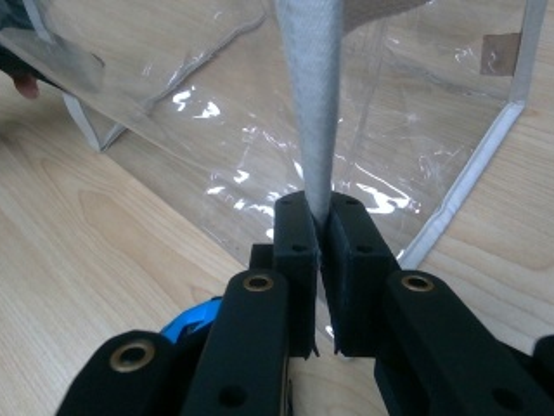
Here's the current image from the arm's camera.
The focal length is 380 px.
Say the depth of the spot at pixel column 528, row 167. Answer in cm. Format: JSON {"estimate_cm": 22.6}
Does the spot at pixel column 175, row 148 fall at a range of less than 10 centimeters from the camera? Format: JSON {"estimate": false}
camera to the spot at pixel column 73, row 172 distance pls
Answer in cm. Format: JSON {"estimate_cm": 29.2}
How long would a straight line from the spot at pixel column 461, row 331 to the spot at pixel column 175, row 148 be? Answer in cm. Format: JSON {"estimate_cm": 25.8}
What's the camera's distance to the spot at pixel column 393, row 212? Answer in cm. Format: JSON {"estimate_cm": 22.6}
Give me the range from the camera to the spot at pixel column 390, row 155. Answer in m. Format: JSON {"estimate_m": 0.249}
